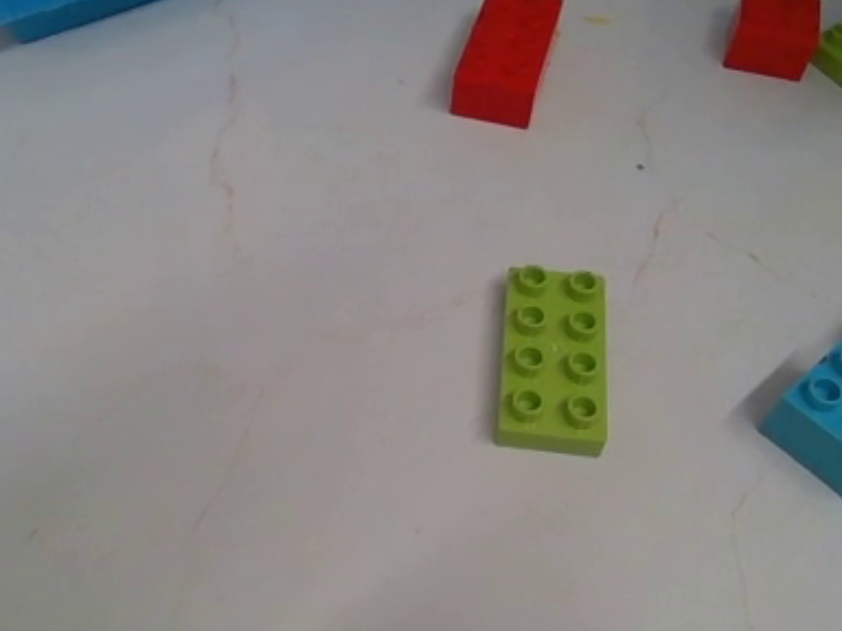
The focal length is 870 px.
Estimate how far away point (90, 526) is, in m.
0.242
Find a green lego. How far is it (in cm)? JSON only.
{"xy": [553, 312], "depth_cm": 27.3}
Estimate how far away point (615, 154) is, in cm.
32.7
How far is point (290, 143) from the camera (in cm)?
33.0
